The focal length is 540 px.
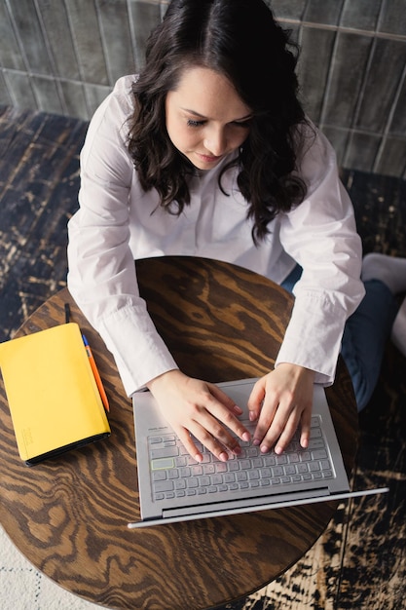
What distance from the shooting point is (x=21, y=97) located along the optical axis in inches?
81.5

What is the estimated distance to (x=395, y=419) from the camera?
4.84 feet

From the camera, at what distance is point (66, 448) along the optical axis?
86 centimetres

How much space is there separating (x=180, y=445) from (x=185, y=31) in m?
0.62

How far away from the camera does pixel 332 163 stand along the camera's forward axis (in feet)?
3.36

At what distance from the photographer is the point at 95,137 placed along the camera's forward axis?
101 cm

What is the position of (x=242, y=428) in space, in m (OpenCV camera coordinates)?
(0.06, 0.19, 0.85)

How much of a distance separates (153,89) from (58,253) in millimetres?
981

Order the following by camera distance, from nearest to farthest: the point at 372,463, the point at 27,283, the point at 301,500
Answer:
the point at 301,500 → the point at 372,463 → the point at 27,283

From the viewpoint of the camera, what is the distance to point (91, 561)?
2.57ft

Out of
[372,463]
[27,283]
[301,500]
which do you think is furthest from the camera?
[27,283]

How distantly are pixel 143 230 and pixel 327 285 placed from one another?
1.41ft

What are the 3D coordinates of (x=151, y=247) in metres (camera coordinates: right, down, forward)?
(-0.12, -0.13, 1.27)

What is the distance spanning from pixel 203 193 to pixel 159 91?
0.91ft

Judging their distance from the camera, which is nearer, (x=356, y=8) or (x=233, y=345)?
(x=233, y=345)

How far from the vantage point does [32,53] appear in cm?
187

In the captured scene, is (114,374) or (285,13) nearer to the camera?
(114,374)

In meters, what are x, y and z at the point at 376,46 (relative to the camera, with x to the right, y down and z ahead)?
(0.49, -0.73, 1.55)

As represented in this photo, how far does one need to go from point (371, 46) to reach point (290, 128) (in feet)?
2.56

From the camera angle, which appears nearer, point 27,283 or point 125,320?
point 125,320

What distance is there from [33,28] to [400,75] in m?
1.17

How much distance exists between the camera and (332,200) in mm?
1042

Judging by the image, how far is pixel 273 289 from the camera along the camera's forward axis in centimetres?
105
